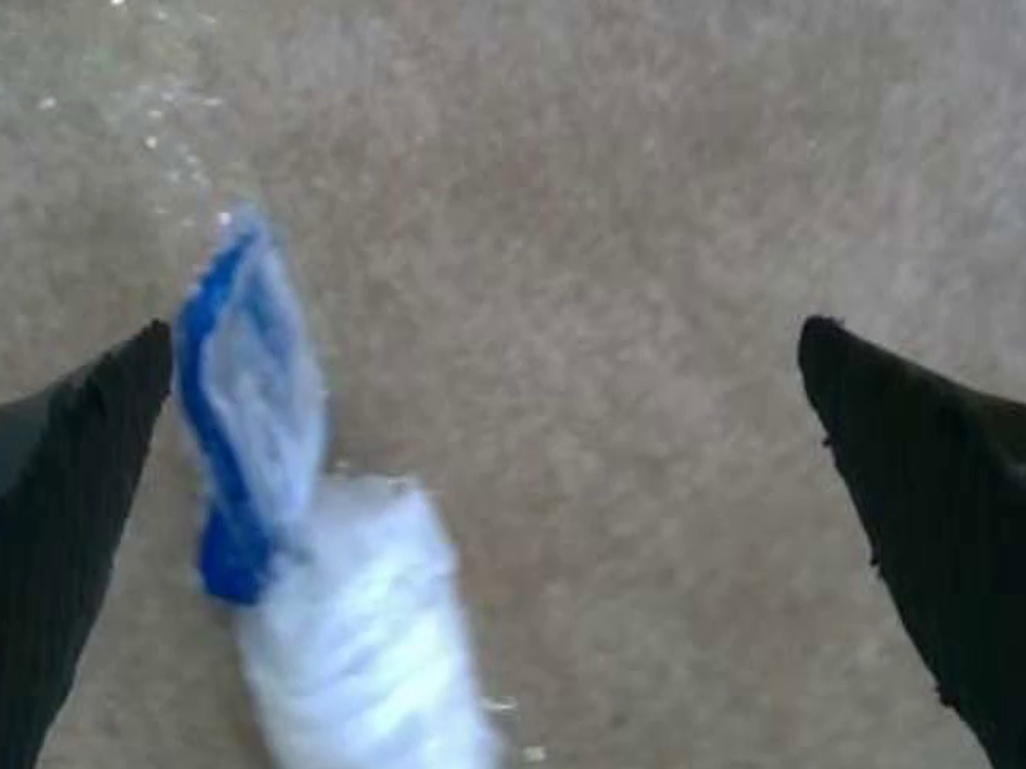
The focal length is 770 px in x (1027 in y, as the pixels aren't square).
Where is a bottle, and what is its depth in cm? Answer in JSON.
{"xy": [331, 593], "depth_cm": 20.2}
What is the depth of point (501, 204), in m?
0.319
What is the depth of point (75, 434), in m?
0.096
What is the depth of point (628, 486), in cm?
28.2
